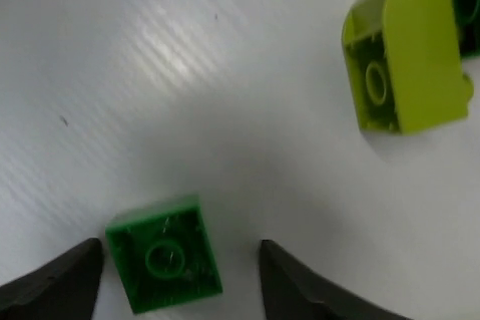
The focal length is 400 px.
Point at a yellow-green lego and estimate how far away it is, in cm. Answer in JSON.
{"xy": [411, 87], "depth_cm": 10.8}
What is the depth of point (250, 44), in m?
0.136
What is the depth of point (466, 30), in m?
0.101
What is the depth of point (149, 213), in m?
0.134
